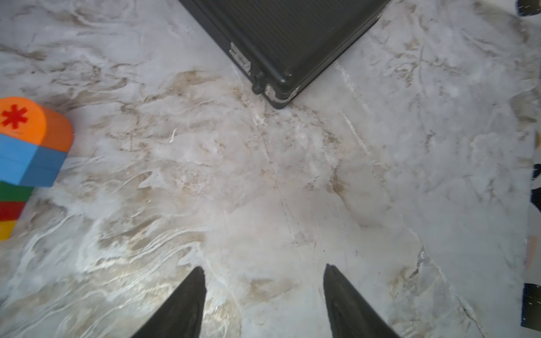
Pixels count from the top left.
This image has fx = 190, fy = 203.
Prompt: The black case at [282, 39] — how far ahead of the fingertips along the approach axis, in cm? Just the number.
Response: 17.0

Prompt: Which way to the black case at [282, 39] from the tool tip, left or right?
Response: right

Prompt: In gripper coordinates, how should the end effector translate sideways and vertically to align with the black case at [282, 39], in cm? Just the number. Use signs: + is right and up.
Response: (1.5, 11.1)

